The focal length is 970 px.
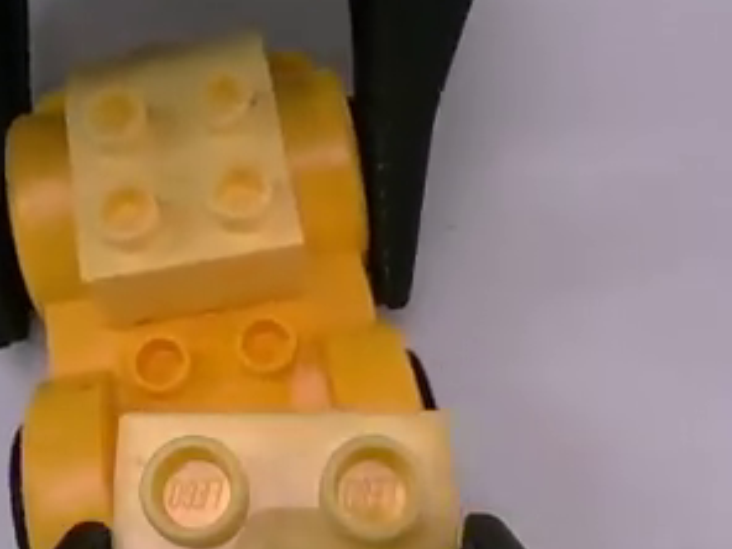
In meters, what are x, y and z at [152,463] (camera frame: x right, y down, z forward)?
(-0.020, 0.017, 0.089)

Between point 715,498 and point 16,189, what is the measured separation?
0.120m

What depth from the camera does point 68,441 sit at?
12.8 centimetres

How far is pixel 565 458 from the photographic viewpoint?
0.163 m

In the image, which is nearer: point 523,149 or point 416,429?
point 416,429

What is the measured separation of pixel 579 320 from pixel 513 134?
0.039 metres

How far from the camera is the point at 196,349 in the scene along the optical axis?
5.65 inches

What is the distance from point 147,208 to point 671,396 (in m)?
0.093

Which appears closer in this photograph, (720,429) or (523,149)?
(720,429)

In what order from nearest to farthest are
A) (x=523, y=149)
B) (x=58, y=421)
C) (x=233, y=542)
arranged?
1. (x=233, y=542)
2. (x=58, y=421)
3. (x=523, y=149)

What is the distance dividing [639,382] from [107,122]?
97 millimetres

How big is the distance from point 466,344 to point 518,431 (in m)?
0.017

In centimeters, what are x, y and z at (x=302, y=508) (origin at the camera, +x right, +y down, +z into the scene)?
(-0.6, 2.1, 9.0)

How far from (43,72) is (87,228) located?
70 mm

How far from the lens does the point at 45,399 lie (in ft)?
0.442

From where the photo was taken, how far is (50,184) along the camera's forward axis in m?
0.142

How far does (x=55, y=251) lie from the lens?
0.143 metres

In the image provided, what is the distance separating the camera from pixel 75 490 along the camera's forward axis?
125mm

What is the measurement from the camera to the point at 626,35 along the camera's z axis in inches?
7.79

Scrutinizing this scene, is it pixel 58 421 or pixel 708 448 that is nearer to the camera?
pixel 58 421

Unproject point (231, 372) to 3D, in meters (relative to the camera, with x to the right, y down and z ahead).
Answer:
(-0.020, 0.014, 0.142)

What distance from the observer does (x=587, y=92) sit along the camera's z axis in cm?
19.2

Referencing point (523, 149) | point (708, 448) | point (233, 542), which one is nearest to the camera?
point (233, 542)
